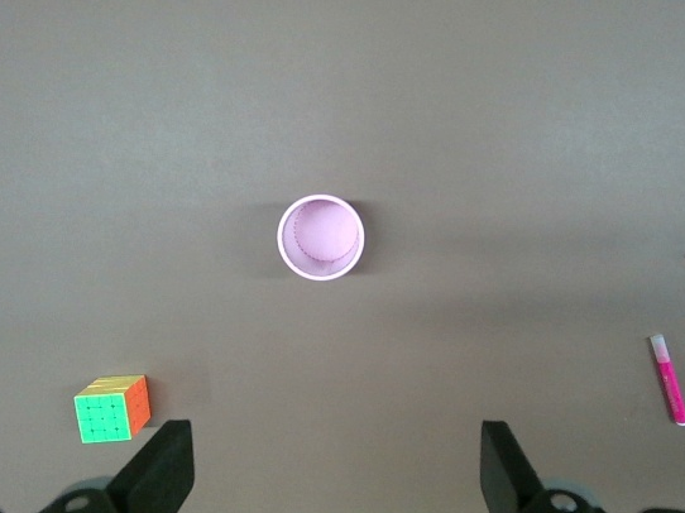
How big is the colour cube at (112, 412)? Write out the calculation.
Actual span ≈ 8.1 cm
Edges: (109, 376), (115, 440)
Span in pixels = √((115 - 109)² + (440 - 376)²) = 64 px
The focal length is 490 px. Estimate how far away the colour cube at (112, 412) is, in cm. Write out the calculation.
Distance = focal length × actual span / span in pixels = 490 × 8.1 / 64 = 62.0 cm
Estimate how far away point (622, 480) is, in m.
0.669
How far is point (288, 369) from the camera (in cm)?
63.2
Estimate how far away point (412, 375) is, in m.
0.637
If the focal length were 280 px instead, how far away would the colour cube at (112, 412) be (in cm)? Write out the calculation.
Distance = focal length × actual span / span in pixels = 280 × 8.1 / 64 = 35.4 cm
